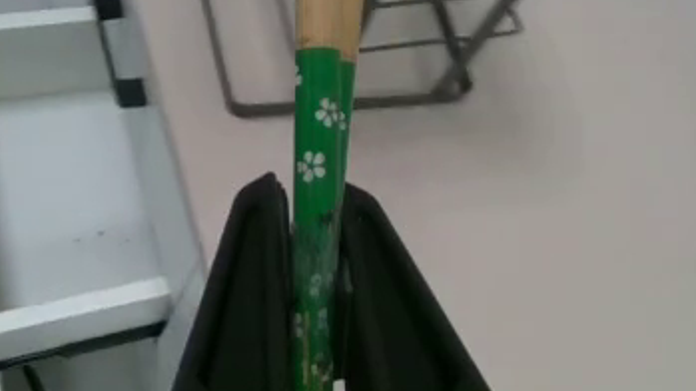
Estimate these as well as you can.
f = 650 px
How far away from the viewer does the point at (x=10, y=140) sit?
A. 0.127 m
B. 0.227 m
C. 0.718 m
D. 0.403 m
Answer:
C.
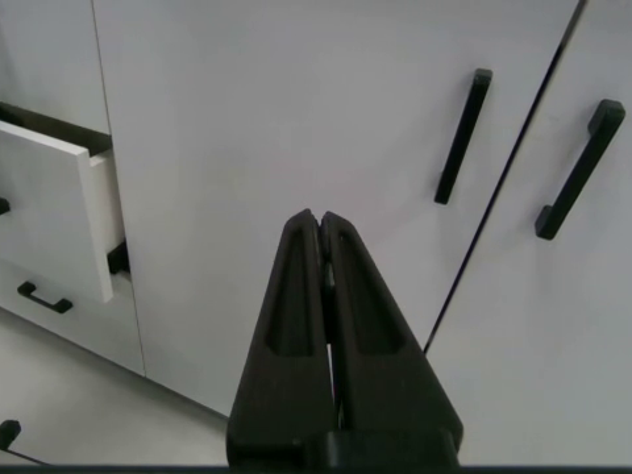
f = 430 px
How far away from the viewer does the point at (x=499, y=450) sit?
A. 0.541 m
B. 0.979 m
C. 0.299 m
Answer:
A.
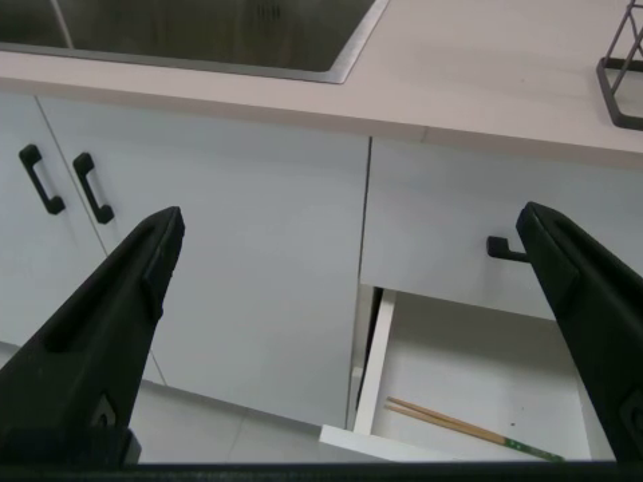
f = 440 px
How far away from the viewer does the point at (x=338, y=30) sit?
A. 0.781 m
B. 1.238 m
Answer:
A.
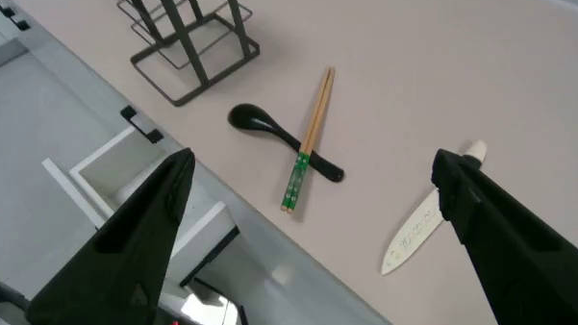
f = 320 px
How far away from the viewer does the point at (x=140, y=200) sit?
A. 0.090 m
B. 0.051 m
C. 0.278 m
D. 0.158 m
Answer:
A.
